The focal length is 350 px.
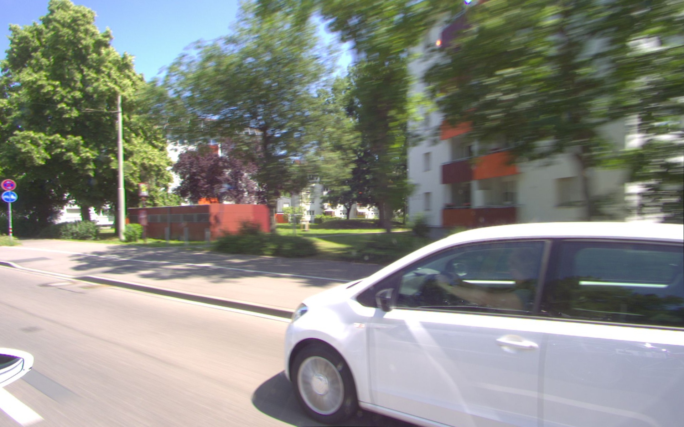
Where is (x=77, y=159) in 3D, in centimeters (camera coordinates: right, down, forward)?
(-1824, -397, 2406)

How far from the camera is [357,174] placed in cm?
4785

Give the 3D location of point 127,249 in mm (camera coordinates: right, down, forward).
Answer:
(-9495, 1265, 15472)

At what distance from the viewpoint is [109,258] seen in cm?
1311

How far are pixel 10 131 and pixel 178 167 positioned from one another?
14.2 metres

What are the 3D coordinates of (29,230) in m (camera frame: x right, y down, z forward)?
(-25.34, 0.82, 28.35)

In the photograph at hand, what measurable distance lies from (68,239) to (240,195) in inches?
580

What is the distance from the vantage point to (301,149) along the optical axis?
15126 millimetres

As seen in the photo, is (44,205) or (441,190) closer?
(441,190)

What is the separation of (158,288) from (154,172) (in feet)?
83.1

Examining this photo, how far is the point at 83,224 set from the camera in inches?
1001

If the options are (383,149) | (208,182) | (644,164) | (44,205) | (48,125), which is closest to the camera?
(644,164)

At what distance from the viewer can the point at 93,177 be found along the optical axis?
89.3 ft

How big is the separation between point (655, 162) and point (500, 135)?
13.1ft

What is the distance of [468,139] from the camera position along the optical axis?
9153 mm

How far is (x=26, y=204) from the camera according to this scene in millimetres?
27298

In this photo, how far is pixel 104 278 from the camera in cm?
879

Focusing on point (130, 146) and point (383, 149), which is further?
point (130, 146)

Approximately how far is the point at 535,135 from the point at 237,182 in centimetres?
3077

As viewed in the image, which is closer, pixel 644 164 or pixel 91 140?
pixel 644 164

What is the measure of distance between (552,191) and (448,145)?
787 cm

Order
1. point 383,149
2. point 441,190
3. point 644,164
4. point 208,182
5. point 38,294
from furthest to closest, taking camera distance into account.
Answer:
1. point 208,182
2. point 441,190
3. point 383,149
4. point 644,164
5. point 38,294

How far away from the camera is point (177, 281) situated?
8.08 meters
